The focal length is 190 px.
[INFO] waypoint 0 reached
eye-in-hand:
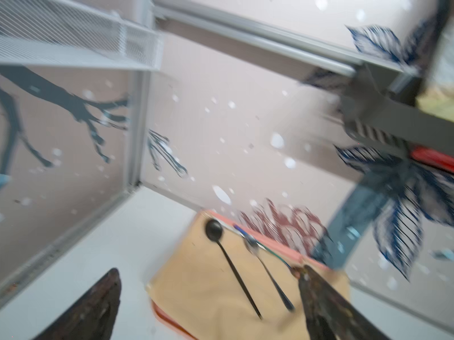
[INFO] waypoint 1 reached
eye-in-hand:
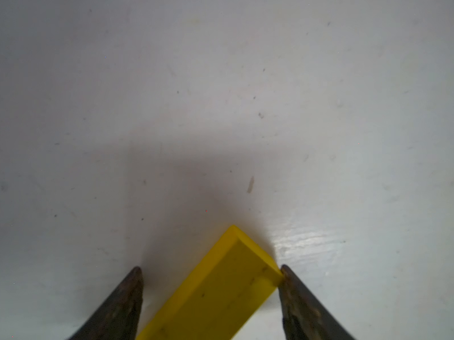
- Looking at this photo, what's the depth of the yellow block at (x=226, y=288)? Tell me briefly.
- That's 3.3 inches.
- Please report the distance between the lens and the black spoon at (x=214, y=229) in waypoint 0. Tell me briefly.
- Somewhere near 18.2 inches.
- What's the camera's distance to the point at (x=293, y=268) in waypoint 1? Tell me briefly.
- The depth is 4.0 inches.
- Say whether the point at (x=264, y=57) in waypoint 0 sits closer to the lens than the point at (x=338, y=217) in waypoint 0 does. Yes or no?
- Yes.
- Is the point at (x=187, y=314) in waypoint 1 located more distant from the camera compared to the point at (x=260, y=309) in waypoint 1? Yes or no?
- No.
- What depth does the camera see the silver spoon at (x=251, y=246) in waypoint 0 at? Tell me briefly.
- Depth: 18.7 inches.
